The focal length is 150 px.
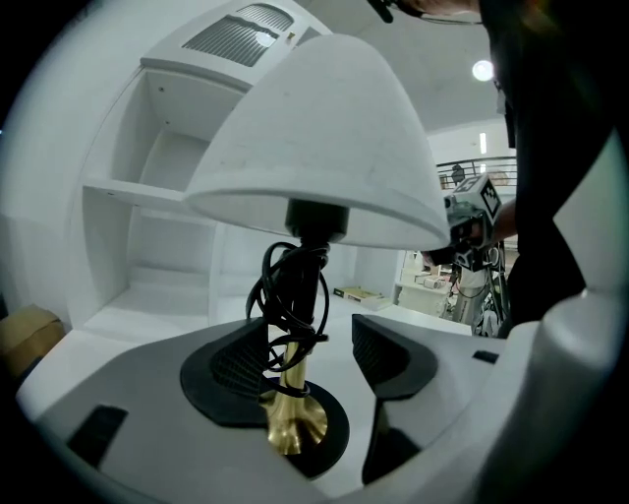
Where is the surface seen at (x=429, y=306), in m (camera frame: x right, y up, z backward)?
(0.954, -0.464, -0.998)

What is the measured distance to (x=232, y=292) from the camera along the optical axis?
43.3 centimetres

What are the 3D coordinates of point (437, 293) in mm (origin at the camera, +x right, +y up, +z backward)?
(1007, -354, -979)

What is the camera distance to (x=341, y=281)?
2.466ft

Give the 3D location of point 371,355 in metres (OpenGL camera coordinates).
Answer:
(0.032, -0.059, -0.070)

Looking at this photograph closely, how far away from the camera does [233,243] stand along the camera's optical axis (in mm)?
453

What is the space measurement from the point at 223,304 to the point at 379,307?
0.57 m

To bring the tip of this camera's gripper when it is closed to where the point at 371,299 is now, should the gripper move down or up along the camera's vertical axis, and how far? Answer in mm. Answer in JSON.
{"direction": "down", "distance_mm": 156}

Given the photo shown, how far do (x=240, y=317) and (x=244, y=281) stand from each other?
0.16 metres

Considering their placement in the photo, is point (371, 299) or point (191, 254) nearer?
point (191, 254)

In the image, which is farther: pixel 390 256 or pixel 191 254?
pixel 390 256

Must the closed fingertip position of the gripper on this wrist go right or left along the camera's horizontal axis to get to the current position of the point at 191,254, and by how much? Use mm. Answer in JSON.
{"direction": "left", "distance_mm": 388}

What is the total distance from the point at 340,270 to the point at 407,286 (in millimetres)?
855

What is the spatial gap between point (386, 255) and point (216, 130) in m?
0.83

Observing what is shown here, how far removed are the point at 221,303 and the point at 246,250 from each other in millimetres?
192

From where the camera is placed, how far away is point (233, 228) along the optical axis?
448mm

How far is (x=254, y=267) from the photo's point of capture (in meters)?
0.50

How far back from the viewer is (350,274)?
787 mm

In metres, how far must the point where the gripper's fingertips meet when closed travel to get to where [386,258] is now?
0.68

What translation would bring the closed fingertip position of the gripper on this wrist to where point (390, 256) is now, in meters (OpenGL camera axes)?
(0.368, 0.024, -0.572)

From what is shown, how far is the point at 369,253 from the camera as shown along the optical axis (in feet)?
2.48

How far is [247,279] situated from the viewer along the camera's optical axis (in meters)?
0.47

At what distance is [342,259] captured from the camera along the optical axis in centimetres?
74.9

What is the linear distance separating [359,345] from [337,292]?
0.62 metres

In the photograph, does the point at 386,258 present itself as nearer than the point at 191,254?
No
